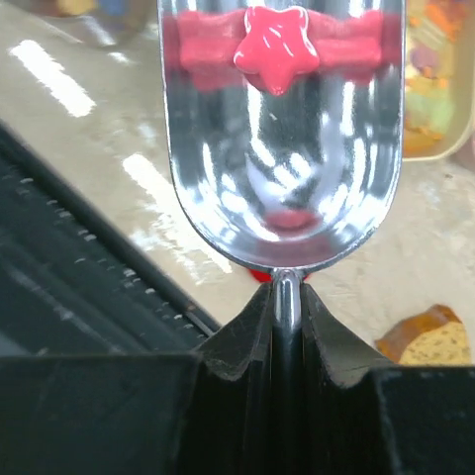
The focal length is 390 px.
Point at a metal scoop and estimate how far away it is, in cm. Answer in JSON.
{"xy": [286, 178], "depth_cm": 12.3}
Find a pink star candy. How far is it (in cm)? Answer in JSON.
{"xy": [275, 51], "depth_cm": 11.1}
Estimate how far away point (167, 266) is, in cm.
33.4
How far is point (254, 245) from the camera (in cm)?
12.4
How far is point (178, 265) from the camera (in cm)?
33.5
